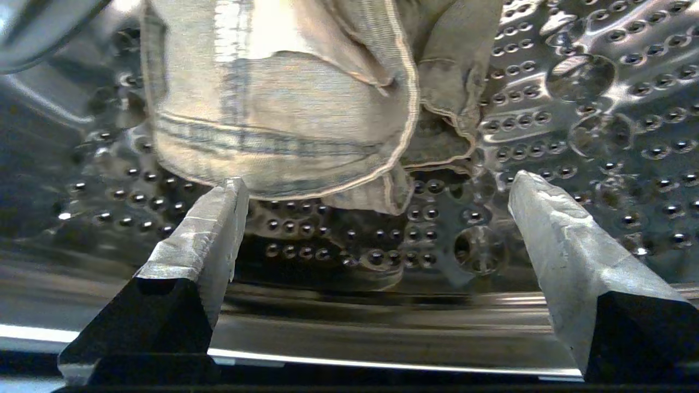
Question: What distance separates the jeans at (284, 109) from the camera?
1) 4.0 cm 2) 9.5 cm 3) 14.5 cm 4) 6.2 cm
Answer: 3

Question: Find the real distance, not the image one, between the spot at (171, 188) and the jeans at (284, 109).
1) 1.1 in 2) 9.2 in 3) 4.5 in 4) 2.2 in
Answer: 3

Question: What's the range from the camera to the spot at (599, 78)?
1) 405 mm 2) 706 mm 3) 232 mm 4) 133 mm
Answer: 3

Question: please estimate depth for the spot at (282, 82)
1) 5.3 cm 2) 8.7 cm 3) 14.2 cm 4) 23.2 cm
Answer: 3

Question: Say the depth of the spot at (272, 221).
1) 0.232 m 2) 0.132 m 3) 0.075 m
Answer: 1

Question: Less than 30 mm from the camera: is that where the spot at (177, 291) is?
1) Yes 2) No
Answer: 2

